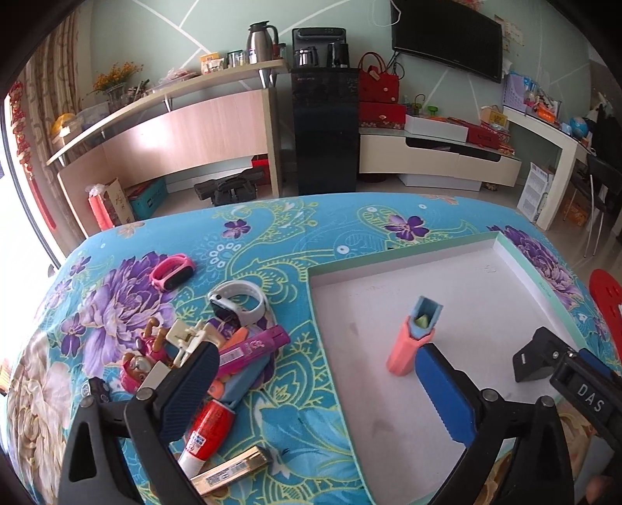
Is the gold bar located at (233, 469) more in the foreground than the white tray located at (408, 255)? -> yes
Depth of the spot at pixel (128, 214) from the viewer? Use a full sentence. -> The scene depth at the spot at pixel (128, 214) is 1088mm.
Which is the closer of the two, the purple tube located at (253, 347) or the spot at pixel (152, 176)? Use a full sentence. -> Depth-wise, of the purple tube located at (253, 347) and the spot at pixel (152, 176), the nearer is the purple tube located at (253, 347).
i need the depth for the red-capped bottle located at (205, 431)
Use a full sentence. -> Measured from the camera, the red-capped bottle located at (205, 431) is 139mm away.
Distance of the spot at pixel (403, 295) from the lens? Use a full sentence. -> The distance between the lens and the spot at pixel (403, 295) is 241mm.
Estimate the camera's range to the spot at pixel (488, 122). Use a full sentence. -> The scene depth at the spot at pixel (488, 122) is 1171mm.
How much further from the lens than the spot at pixel (320, 479) is the spot at pixel (300, 380)? Use a full sentence. -> Taking the spot at pixel (320, 479) as the reference, the spot at pixel (300, 380) is farther away by 63mm.
Depth to the spot at pixel (454, 328), please. Use a full sentence. -> The spot at pixel (454, 328) appears at a camera distance of 207mm.
